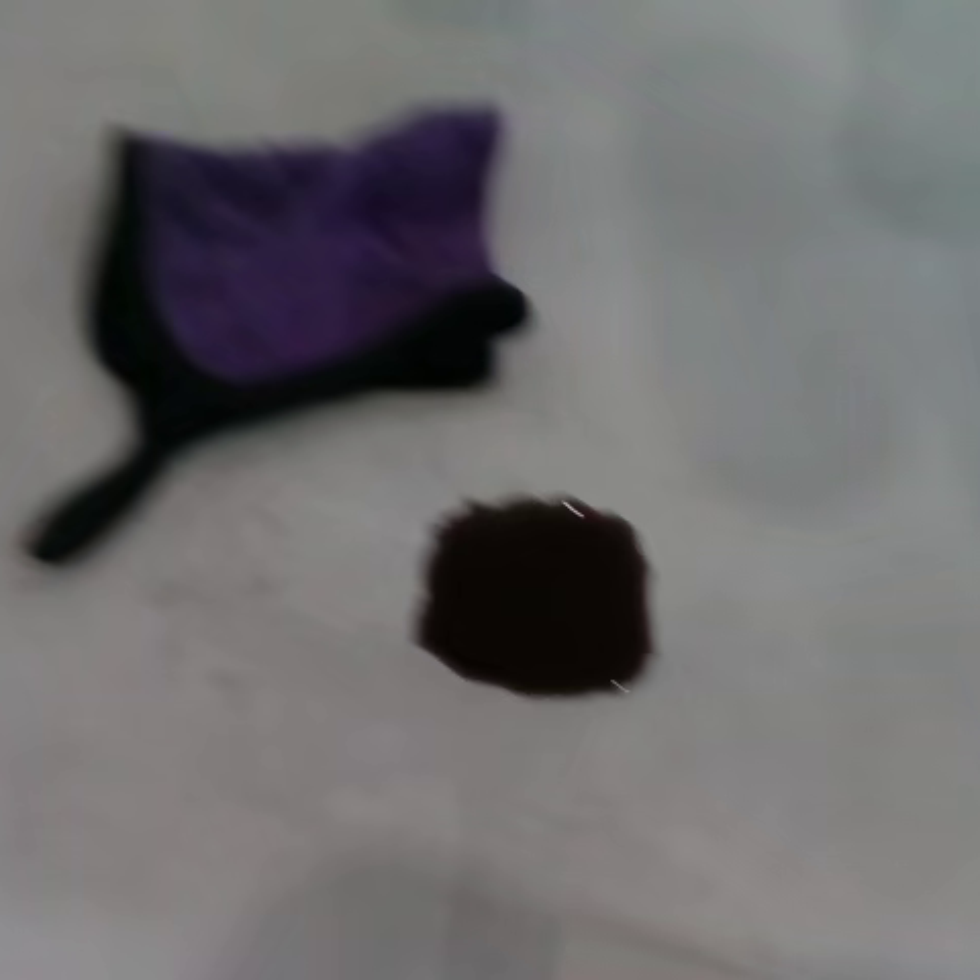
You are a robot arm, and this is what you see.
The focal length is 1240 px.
Q: If we keep only the pixel columns to the right of the blotch's center, is the rag's center kept?
A: no
Q: Turned a quarter turn counterclockwise, would the rag sit above the blotch in the picture?
A: no
Q: Suppose the image is rotated 180 degrees. Which of the blotch or the rag would end up nearer the bottom edge?
A: the rag
